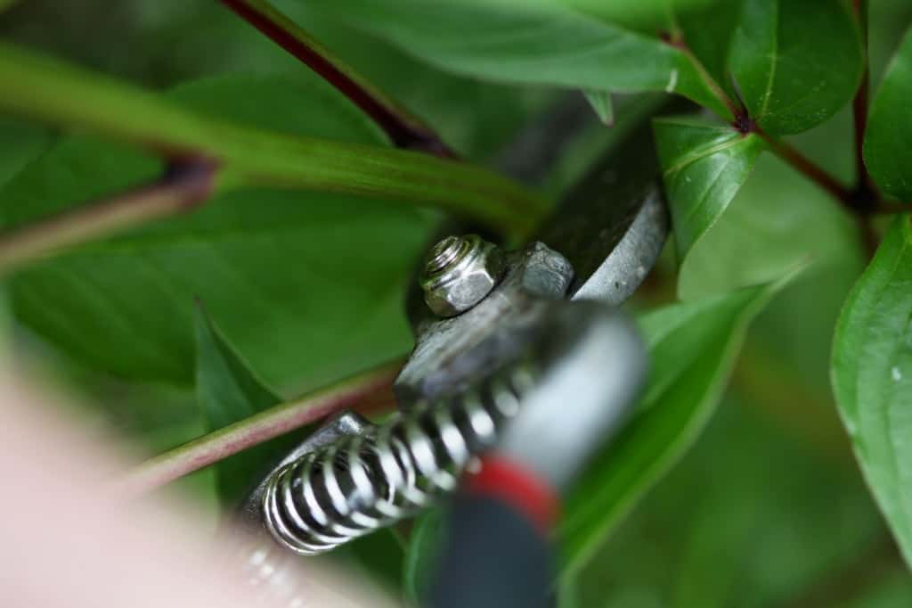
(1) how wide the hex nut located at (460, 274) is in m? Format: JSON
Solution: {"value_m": 0.010}
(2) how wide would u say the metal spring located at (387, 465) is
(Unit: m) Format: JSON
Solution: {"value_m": 0.012}
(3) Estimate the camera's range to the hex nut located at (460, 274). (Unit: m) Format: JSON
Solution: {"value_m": 0.207}
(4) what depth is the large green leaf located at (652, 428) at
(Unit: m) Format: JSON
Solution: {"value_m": 0.202}
